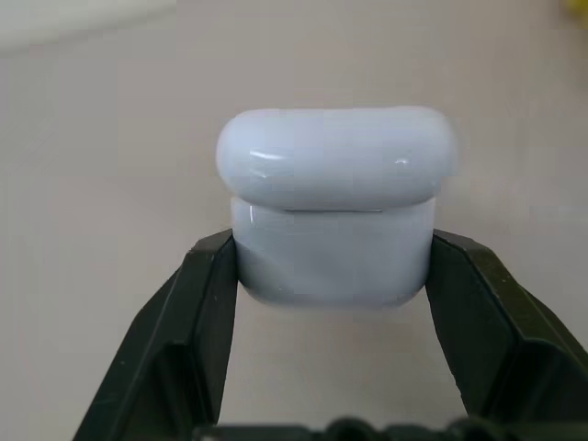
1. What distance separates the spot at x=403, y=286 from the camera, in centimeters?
about 8.5cm
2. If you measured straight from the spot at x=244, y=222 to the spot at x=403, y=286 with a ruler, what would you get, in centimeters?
about 4.0cm
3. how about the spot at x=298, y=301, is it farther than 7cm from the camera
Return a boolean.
true
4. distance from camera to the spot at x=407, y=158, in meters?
about 0.070m
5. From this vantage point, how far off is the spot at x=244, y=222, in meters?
about 0.084m
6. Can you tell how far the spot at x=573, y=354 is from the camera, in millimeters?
about 57mm
